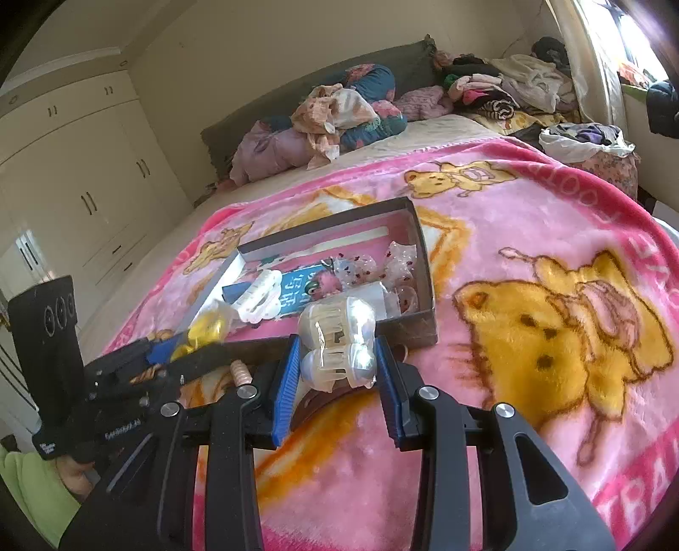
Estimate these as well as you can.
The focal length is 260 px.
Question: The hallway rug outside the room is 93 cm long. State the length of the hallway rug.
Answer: The hallway rug is 93 cm long.

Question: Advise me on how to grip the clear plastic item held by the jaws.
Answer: Hold it by its sides with gentle, even pressure so the thin plastic doesn't get crushed or slip out.

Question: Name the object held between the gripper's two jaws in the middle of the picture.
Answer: It is a clear, translucent plastic container, like a small bottle.

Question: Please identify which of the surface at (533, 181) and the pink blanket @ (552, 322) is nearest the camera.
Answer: The pink blanket @ (552, 322).

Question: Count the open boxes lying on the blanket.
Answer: One open box.

